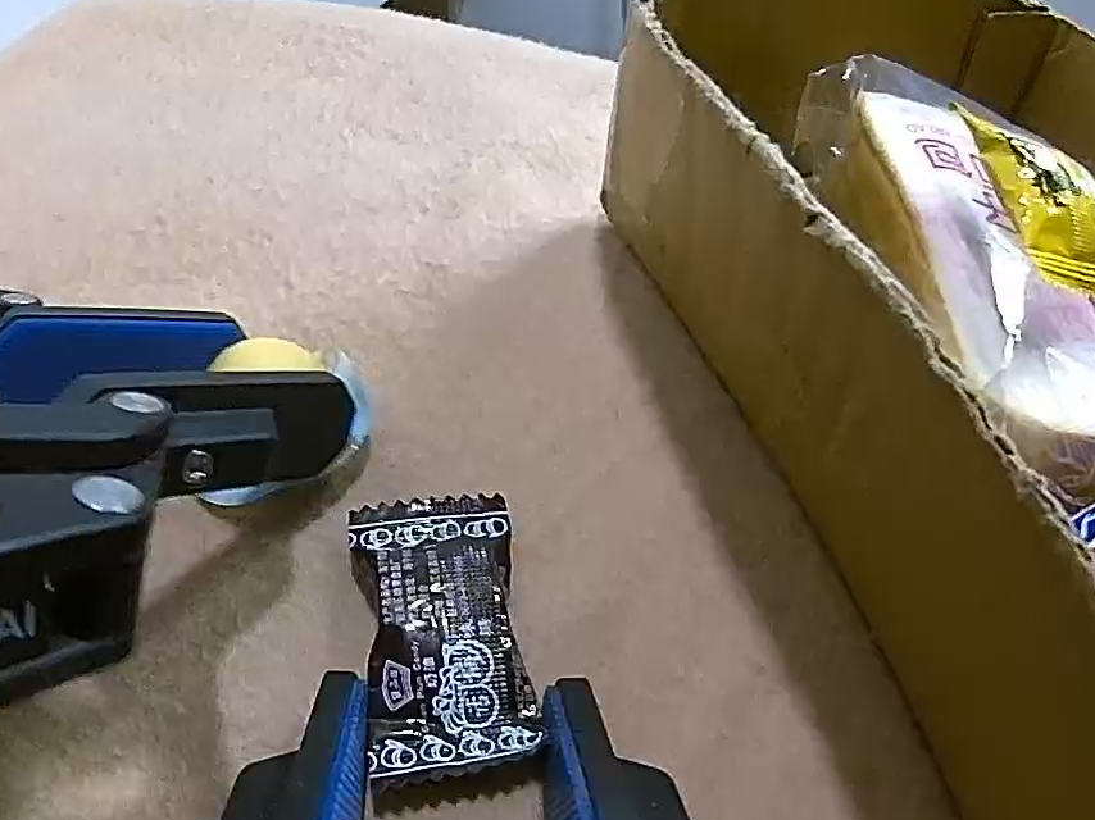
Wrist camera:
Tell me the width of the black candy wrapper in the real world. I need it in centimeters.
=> 2.3 centimetres.
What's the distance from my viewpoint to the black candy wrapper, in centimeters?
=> 12.5 centimetres.
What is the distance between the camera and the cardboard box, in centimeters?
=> 9.5 centimetres.
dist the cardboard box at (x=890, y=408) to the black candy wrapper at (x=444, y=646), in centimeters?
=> 7.6 centimetres.
